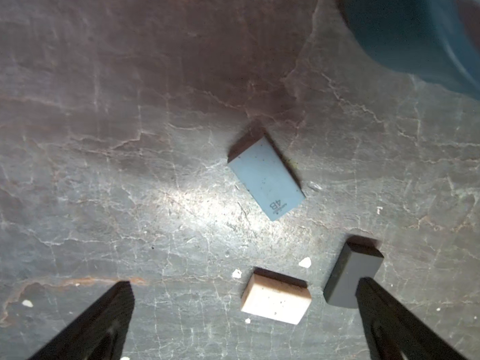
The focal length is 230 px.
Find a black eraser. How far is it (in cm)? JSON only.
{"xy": [349, 277], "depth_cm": 15.5}
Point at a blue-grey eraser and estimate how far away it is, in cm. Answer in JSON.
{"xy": [266, 176], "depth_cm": 12.7}
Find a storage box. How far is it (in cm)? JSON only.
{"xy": [415, 29], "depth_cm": 6.5}
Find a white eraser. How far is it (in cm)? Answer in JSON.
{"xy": [274, 299], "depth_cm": 15.6}
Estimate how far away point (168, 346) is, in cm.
17.7
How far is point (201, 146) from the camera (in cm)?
12.9
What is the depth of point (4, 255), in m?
0.142
